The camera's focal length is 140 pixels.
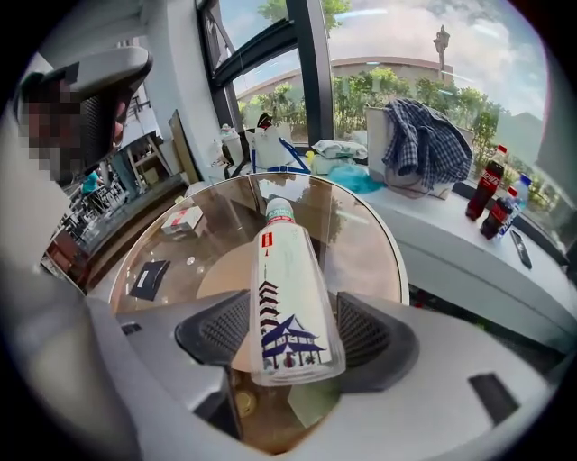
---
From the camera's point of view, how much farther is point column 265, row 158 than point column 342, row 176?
161 mm

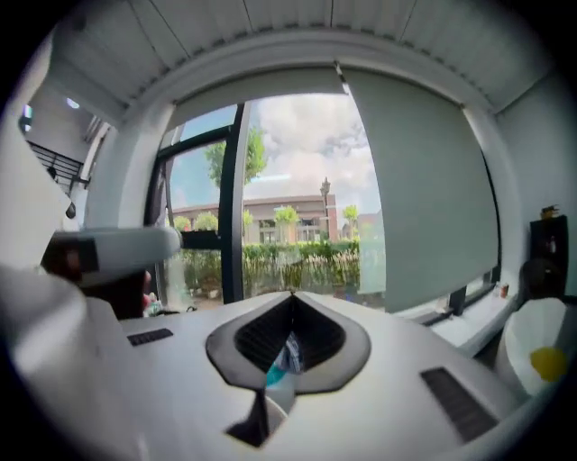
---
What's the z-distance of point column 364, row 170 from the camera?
701 mm

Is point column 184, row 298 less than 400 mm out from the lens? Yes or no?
no

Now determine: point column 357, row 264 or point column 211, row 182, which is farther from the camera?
point column 211, row 182

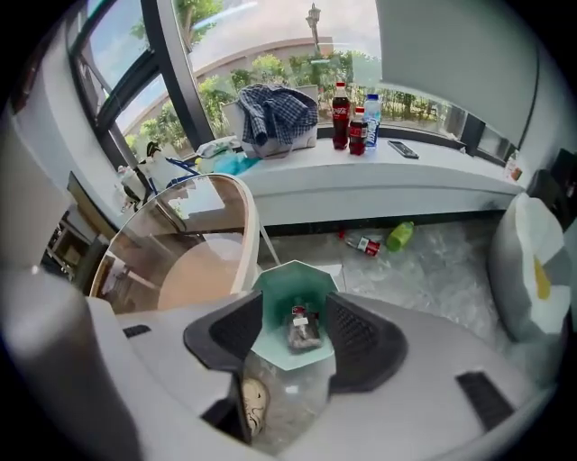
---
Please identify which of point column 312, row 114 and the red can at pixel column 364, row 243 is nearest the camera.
point column 312, row 114

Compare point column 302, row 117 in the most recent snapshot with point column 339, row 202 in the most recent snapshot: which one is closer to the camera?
point column 302, row 117 in the most recent snapshot

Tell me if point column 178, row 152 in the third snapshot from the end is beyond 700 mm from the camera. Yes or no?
yes

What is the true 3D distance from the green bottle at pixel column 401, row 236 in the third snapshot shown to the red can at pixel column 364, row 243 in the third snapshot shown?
176 mm

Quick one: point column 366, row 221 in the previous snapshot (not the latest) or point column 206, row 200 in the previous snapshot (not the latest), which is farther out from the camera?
point column 206, row 200 in the previous snapshot (not the latest)

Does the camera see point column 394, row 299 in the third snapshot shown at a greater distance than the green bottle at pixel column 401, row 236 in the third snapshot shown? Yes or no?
no

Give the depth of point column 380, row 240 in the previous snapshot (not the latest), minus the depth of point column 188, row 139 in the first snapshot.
-275 mm

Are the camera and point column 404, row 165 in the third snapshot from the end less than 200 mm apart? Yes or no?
no

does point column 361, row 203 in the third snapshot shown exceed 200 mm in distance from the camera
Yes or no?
yes

